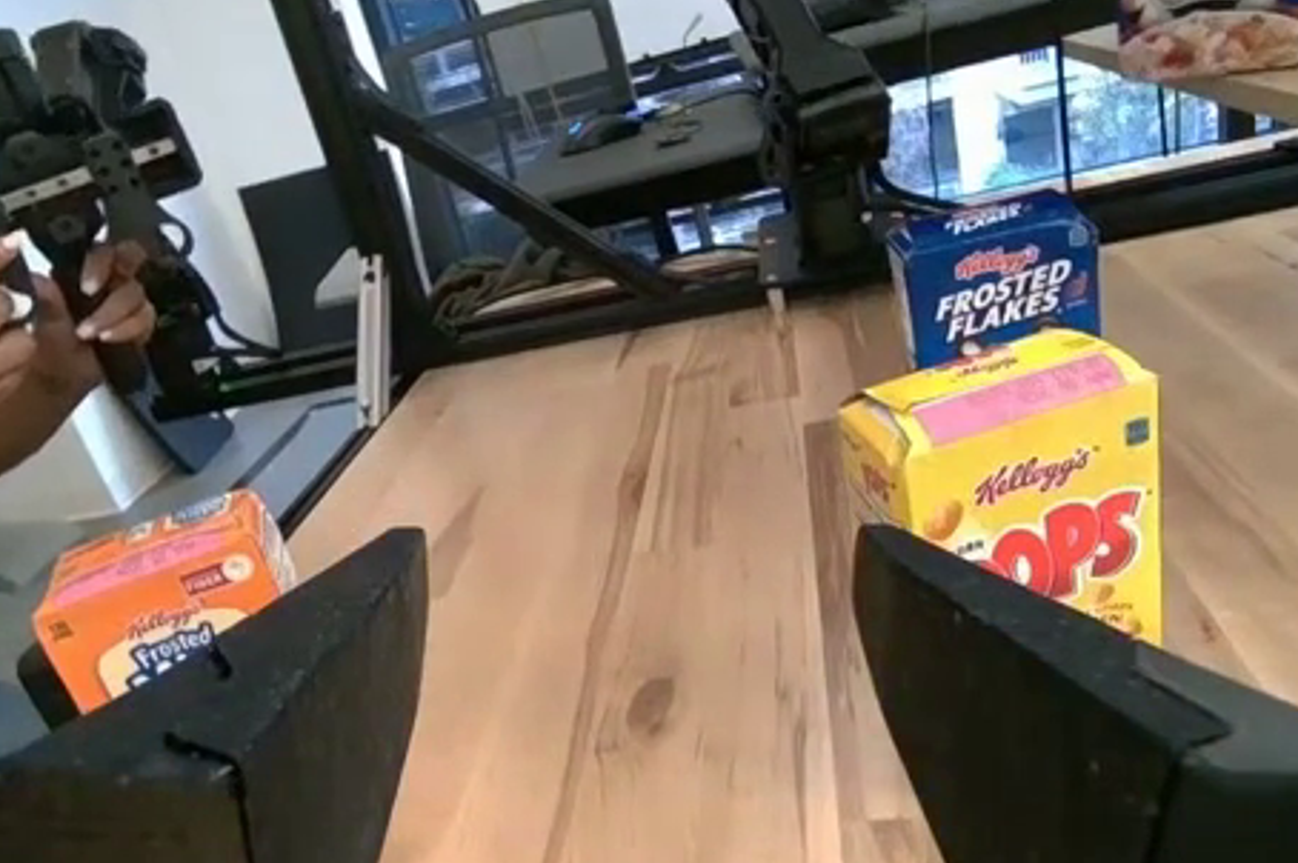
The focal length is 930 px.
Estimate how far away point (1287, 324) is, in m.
0.49
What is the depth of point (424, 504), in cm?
57.3
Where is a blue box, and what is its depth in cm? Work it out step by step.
Position in the image: (993, 264)
Edge pixels: (899, 294), (1096, 259)
Size in the image = sqrt((1096 - 899)^2 + (294 - 259)^2) = 200 px
Physical size: about 7.7 cm
Distance from the camera = focal length * physical size / size in the image = 930 * 7.7 / 200 = 35.8 cm
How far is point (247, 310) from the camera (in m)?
3.65
